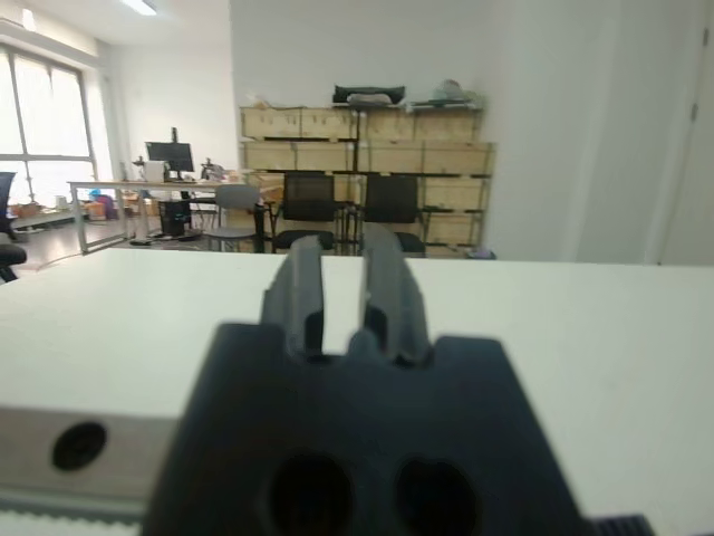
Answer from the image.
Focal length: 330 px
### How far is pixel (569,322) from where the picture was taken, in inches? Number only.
15.8

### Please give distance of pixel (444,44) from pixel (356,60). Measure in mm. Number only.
717

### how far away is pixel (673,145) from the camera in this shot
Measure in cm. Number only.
163.5

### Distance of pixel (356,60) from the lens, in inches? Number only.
105.9

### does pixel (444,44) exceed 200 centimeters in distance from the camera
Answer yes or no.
yes

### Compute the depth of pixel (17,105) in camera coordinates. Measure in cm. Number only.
315.8

